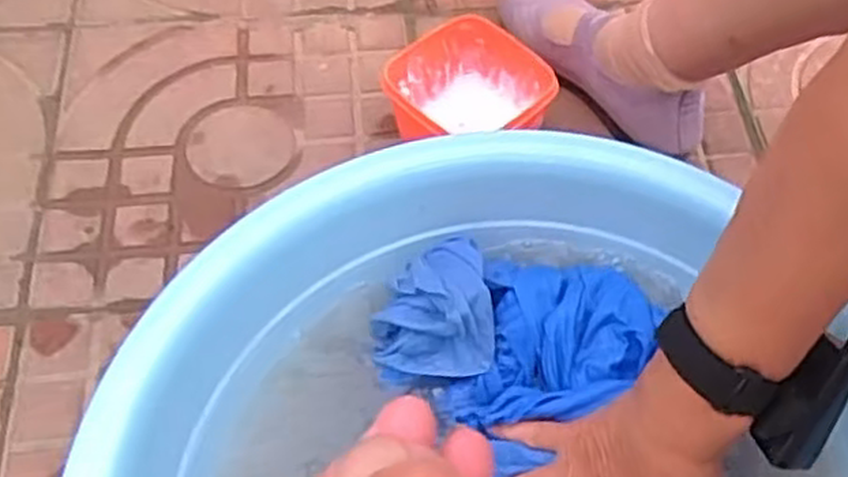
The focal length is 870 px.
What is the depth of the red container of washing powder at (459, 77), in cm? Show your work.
Edges: (381, 81), (558, 82)
Actual size ≈ 14.2 cm
Size in pixels = √((558 - 381)² + (82 - 81)²) = 177 px
Depth = focal length · actual size / size in pixels = 870 · 14.2 / 177 = 69.8 cm
